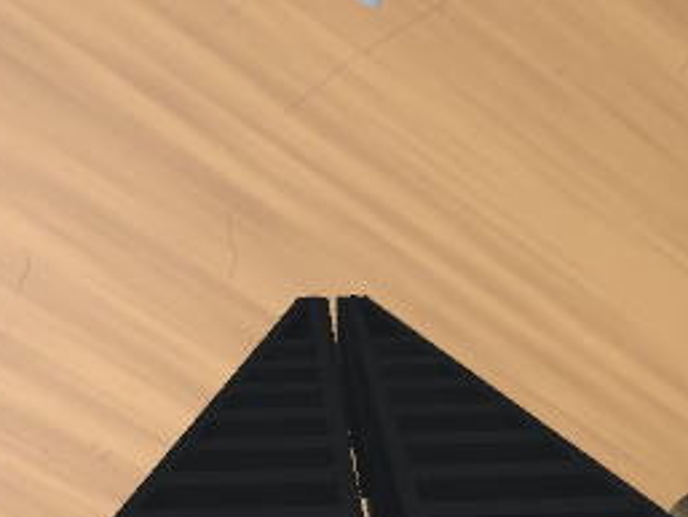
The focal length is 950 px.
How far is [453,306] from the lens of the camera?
0.24 metres

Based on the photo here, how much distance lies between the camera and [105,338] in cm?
23.9

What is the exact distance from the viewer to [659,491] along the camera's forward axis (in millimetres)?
278

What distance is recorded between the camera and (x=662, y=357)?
0.26 m

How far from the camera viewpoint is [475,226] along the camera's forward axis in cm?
23.4

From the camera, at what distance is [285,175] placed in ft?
0.73
